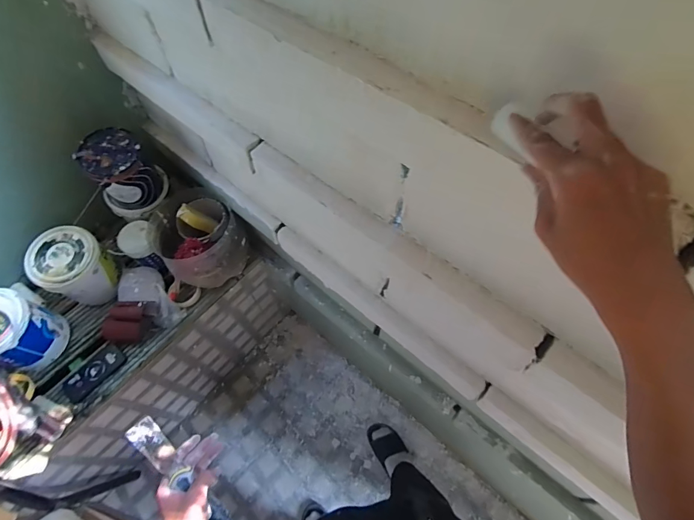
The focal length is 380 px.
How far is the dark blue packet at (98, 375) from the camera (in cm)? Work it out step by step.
Endpoints: (66, 397), (120, 350)
Real size ≈ 20.5 cm
Size in the image = √((120 - 66)² + (397 - 350)²) = 72 px
Distance = focal length · real size / size in the image = 380 · 20.5 / 72 = 108.2 cm
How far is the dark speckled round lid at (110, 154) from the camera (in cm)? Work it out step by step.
Endpoints: (72, 155), (140, 154)
Real size ≈ 17.9 cm
Size in the image = √((140 - 72)² + (155 - 154)²) = 68 px
Distance = focal length · real size / size in the image = 380 · 17.9 / 68 = 100.0 cm
